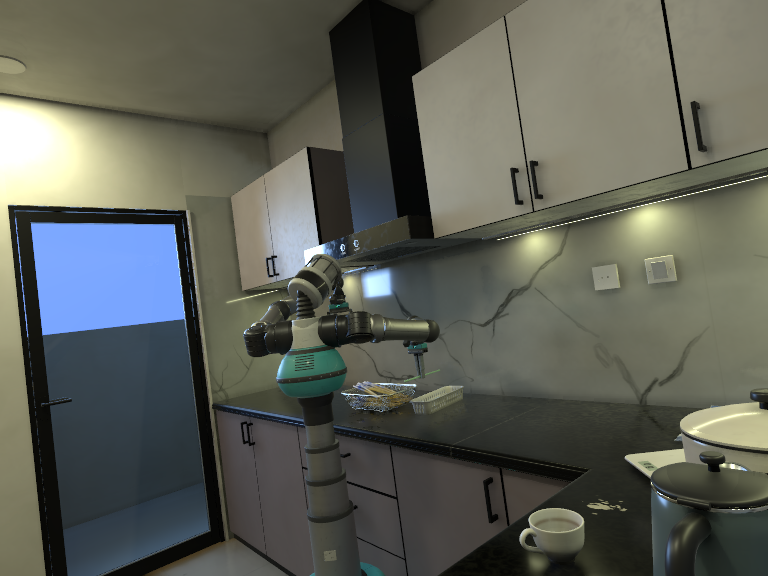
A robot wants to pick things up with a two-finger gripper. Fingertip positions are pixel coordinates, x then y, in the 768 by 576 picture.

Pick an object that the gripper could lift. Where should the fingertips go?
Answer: [[530, 539], [581, 553]]

